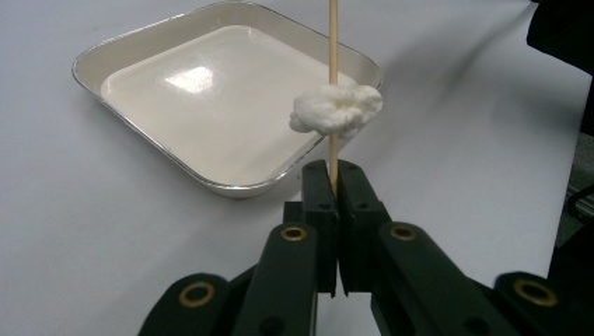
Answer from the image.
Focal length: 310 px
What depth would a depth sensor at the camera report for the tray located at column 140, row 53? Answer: 207 mm
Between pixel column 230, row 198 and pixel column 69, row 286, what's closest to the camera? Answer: Pixel column 69, row 286
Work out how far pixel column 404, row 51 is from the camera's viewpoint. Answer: 267 mm
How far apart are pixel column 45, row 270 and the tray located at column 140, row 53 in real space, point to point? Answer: 148 mm
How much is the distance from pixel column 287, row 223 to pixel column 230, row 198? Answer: 83 mm
